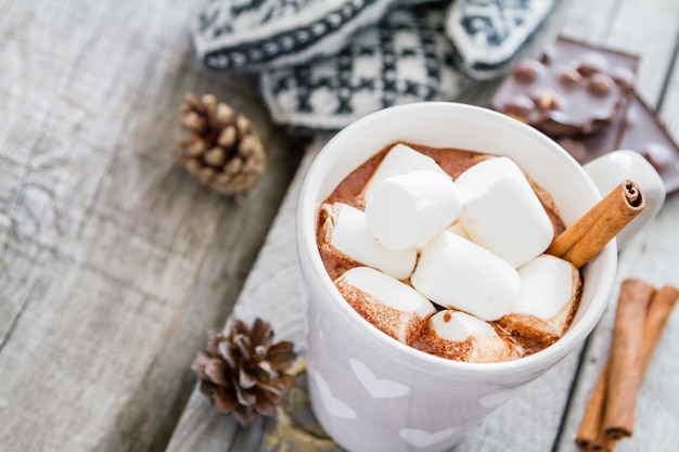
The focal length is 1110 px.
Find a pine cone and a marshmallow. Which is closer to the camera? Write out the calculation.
Pine cone: pixel (245, 371), depth ≈ 36.1 cm
Marshmallow: pixel (503, 211), depth ≈ 30.6 cm
Comparison: 30.6 < 36.1
Closer to the camera: marshmallow
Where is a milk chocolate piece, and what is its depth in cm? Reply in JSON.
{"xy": [568, 89], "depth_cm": 42.9}
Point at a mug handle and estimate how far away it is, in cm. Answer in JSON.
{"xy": [633, 172], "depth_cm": 34.0}
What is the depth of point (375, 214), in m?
0.30
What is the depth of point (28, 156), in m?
0.41
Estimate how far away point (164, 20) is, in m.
0.46
